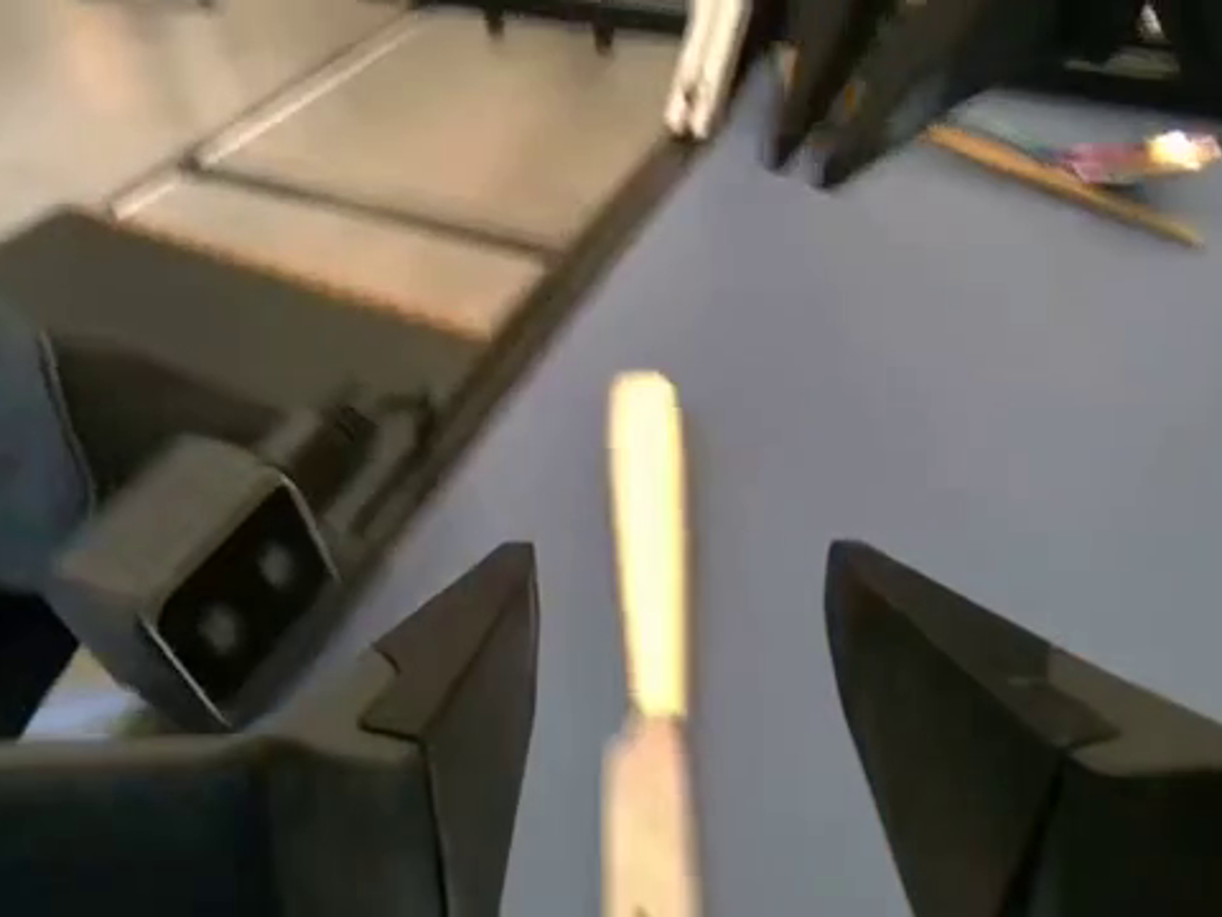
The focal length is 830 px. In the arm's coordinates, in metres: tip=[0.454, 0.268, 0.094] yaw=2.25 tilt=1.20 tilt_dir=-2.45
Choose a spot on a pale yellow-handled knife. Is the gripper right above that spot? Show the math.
Pale yellow-handled knife: at (647, 844)
Going straight down, the gripper lands at: (663, 866)
Error right in the picture ≈ -0.003 m
Error up in the picture ≈ 0.004 m
Picture right, in the arm's axes = (cos(yaw), sin(yaw)) = (cos(2.25), sin(2.25)) = (-0.628, 0.778)
Picture up, in the arm's axes = (-sin(yaw), cos(yaw)) = (-0.778, -0.628)
Move = error right · picture right + error up · picture up = -0.003 · (-0.628, 0.778) + 0.004 · (-0.778, -0.628) = (-0.001, -0.005) m
Goal = tip + move = (0.454, 0.268) + (-0.001, -0.005) = (0.453, 0.263) m
Length of the move = √((-0.001)² + (-0.005)²) = 0.005 m
Lined up (within 0.02 m)? 0.005 < 0.02, so yes
